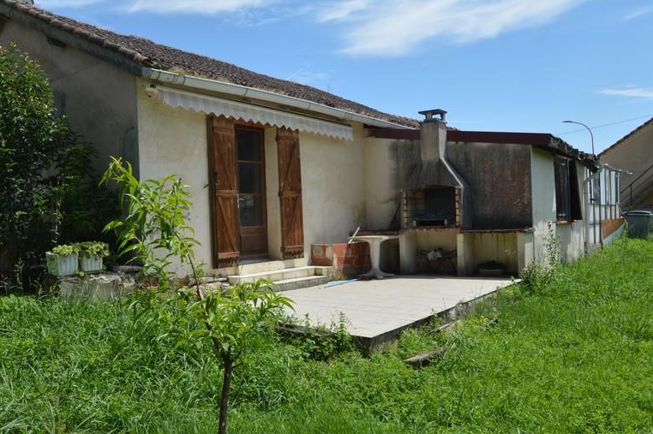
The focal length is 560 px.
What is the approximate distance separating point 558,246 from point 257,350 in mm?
8637

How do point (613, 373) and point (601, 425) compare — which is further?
point (613, 373)

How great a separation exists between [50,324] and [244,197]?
4733mm

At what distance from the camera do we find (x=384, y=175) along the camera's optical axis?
1164 centimetres

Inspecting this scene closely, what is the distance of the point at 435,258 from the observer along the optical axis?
10.9m

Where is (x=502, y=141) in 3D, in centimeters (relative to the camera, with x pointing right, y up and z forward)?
(313, 134, 1021)

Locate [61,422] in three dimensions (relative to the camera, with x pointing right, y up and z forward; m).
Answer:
(-1.61, -1.25, 3.31)

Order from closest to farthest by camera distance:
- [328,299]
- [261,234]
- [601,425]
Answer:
[601,425]
[328,299]
[261,234]

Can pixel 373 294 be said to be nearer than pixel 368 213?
Yes

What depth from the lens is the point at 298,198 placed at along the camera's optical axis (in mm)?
9814

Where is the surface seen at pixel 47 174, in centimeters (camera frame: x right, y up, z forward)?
(-445, 69, 875)

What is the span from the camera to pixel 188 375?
4.15 meters

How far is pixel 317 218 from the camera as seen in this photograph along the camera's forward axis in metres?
10.4

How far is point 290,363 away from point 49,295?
312cm

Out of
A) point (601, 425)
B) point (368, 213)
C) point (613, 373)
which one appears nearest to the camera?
point (601, 425)

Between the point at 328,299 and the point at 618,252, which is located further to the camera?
the point at 618,252

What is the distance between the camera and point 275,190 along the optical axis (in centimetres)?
960

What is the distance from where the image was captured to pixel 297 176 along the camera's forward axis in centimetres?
991

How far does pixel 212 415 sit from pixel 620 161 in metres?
30.0

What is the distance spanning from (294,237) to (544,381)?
5.71 m

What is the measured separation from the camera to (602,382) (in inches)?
177

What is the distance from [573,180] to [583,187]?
1.54 m

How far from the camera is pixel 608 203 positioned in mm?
18748
